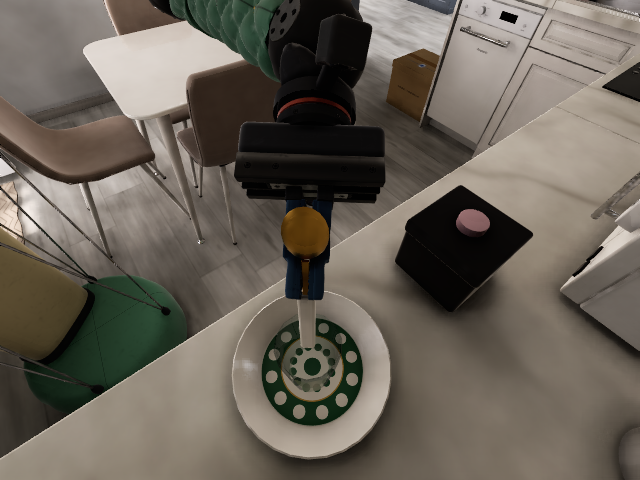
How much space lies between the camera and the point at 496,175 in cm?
63.6

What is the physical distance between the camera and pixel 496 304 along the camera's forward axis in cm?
46.1

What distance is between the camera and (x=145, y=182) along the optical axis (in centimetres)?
190.6

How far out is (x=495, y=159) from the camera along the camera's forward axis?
0.668 m

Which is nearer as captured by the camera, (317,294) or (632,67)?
(317,294)

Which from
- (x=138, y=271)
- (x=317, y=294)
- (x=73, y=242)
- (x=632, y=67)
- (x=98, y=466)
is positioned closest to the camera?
(x=317, y=294)

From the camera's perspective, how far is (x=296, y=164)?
0.219 m

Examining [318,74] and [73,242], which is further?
[73,242]

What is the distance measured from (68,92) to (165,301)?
7.124 feet

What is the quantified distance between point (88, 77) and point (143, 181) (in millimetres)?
1158

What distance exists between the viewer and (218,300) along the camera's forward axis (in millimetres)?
1430

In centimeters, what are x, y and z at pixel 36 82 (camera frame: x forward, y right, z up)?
(213.7, -203.5, 113.0)

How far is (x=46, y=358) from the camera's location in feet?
3.370

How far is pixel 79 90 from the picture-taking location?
2.313 m

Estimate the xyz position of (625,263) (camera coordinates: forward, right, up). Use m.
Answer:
(0.370, 0.379, -0.029)

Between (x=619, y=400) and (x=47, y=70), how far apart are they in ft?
10.649

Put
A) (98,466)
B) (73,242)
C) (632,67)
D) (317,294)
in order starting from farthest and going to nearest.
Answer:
(73,242) > (632,67) > (98,466) > (317,294)

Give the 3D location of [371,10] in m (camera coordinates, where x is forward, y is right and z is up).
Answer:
(3.791, 0.656, 2.922)

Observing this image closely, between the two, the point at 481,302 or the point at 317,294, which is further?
the point at 481,302

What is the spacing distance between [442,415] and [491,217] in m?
0.270

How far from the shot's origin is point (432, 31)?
11.163ft

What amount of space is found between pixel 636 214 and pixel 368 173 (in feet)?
1.270

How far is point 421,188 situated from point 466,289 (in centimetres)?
161.7
